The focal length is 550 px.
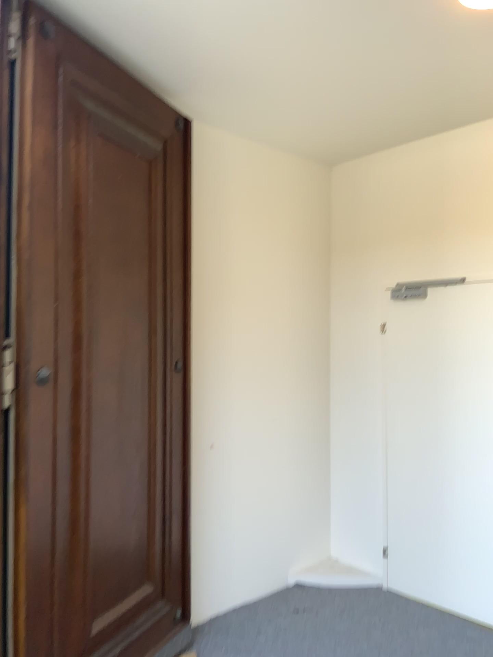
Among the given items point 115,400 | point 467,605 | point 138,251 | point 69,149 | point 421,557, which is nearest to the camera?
point 69,149

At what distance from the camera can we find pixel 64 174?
2.06 m

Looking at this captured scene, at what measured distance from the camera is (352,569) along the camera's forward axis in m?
3.80

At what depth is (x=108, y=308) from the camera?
2.31 m

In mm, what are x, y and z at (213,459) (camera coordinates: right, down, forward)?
(-197, 840, 3322)

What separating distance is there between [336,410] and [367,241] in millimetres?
1249

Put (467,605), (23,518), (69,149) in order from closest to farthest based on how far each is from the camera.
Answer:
(23,518)
(69,149)
(467,605)

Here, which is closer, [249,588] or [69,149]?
[69,149]

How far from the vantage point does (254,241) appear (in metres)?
3.58

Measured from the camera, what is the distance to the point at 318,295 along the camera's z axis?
402cm

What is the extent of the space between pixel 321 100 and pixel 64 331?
1.89m

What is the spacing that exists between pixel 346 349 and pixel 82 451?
2.31 metres

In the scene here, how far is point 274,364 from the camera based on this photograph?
3688mm

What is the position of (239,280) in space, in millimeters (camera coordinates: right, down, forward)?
(-42, -265, 3480)

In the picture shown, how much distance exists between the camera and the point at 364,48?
7.99ft

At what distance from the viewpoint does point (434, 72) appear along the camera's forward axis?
2.65 metres

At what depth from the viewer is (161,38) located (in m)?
2.34

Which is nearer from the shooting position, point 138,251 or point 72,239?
point 72,239

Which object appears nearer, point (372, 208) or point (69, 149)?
point (69, 149)

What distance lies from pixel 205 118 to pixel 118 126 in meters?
0.98

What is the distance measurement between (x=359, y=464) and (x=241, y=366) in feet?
3.81

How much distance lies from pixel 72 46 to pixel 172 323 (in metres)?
1.30

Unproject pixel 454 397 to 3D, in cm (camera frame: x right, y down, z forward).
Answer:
(127, 47, 333)
